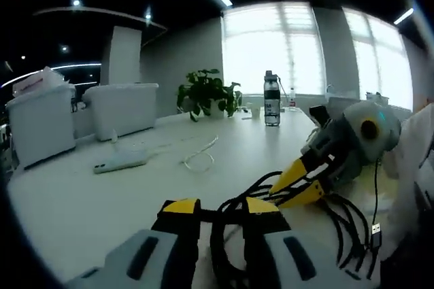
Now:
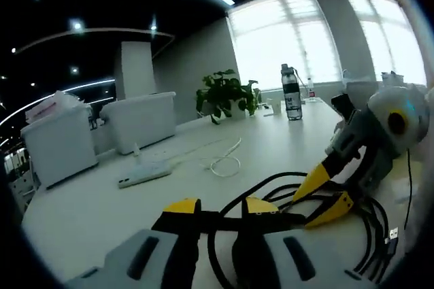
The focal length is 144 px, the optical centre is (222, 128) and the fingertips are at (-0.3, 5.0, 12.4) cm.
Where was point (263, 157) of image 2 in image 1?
[238, 158]
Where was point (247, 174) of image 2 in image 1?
[220, 171]
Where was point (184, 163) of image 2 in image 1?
[160, 155]
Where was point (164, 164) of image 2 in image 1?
[141, 154]
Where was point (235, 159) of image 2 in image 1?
[209, 156]
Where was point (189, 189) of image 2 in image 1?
[163, 180]
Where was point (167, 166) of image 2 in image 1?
[144, 156]
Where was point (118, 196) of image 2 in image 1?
[93, 181]
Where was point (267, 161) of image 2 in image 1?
[241, 162]
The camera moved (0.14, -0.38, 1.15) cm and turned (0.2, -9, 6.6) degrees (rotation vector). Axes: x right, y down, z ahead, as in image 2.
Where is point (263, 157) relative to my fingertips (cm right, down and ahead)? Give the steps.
In image 1: (238, 158)
Lens distortion: small
Without the rotation = (238, 158) rotated by (-0.2, 9, -6.6) degrees = (265, 156)
Shift in x = 265 - 263 = 2 px, too small to triangulate
Depth by eye ≈ 30.4 cm
Right of the camera ≈ 9.1 cm
Down from the camera ≈ 6.3 cm
From the fingertips = (right, down, depth) - fingertips = (9.1, 6.3, 30.4) - (-0.3, 5.0, 12.4) = (9.4, 1.3, 18.0) cm
Between the fingers? no
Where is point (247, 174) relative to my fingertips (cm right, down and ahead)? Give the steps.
In image 1: (220, 171)
Lens distortion: small
Without the rotation = (220, 171) rotated by (-0.2, 9, -6.6) degrees = (248, 171)
Shift in y = 171 - 174 = -3 px, too small to triangulate
Depth by eye ≈ 25.0 cm
Right of the camera ≈ 4.7 cm
Down from the camera ≈ 8.3 cm
From the fingertips = (right, down, depth) - fingertips = (4.7, 8.3, 25.0) - (-0.3, 5.0, 12.4) = (5.0, 3.3, 12.6) cm
Between the fingers? no
